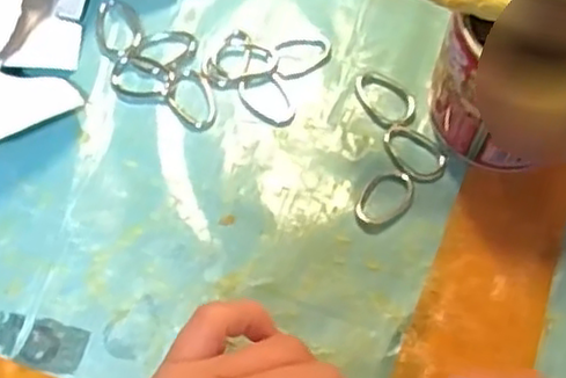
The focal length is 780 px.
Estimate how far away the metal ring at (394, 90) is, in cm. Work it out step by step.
Endpoints: (356, 77), (410, 124)
Physical size ≈ 3.1 cm
Size in the image = sqrt((410 - 356)^2 + (124 - 77)^2) = 72 px
Distance = focal length * physical size / size in the image = 780 * 3.1 / 72 = 33.6 cm
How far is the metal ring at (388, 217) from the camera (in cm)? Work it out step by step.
Endpoints: (356, 202), (413, 202)
Physical size ≈ 2.4 cm
Size in the image = 413 - 356 = 57 px
Distance = focal length * physical size / size in the image = 780 * 2.4 / 57 = 32.8 cm
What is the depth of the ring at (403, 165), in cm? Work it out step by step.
Endpoints: (384, 133), (443, 175)
Physical size ≈ 3.1 cm
Size in the image = sqrt((443 - 384)^2 + (175 - 133)^2) = 72 px
Distance = focal length * physical size / size in the image = 780 * 3.1 / 72 = 33.6 cm
